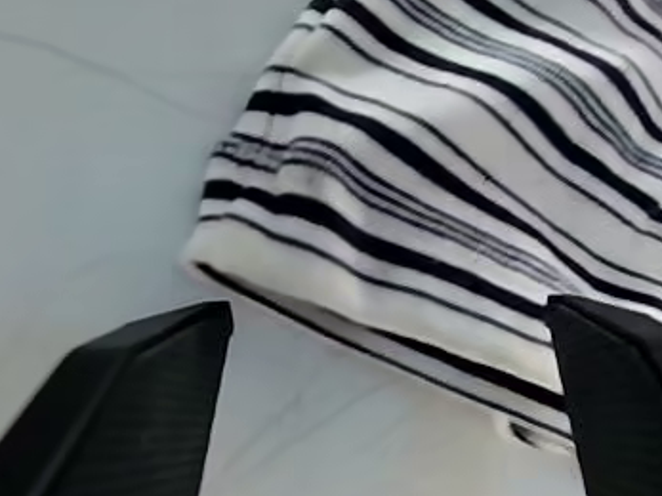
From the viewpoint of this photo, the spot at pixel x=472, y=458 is 0.137 m away.
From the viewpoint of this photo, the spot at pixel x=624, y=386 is 0.068 m away.
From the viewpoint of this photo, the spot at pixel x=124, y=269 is 0.113 m away.
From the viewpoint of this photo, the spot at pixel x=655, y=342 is 0.066 m away.
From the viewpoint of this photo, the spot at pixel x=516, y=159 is 0.123 m away.
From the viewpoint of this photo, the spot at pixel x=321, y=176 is 0.111 m away.
